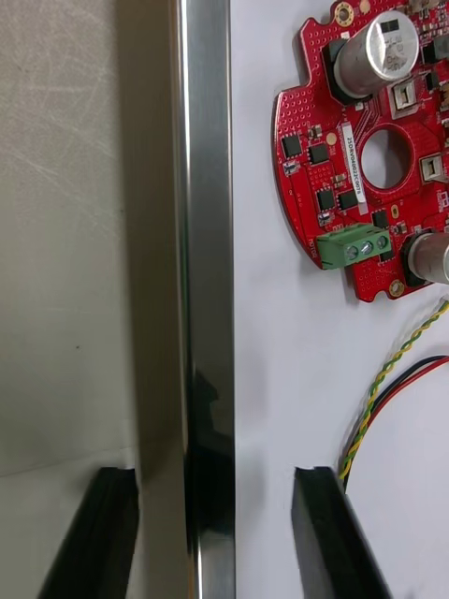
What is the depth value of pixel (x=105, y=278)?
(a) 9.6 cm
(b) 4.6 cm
(a)
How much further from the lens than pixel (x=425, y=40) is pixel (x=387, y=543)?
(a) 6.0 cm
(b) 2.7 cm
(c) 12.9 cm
(a)
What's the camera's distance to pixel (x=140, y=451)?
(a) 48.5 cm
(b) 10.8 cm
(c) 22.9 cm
(b)
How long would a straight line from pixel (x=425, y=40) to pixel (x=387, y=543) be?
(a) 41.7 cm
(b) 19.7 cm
(b)
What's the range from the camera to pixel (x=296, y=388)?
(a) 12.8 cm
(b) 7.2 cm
(a)
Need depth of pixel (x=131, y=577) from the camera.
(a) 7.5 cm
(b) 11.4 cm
(b)
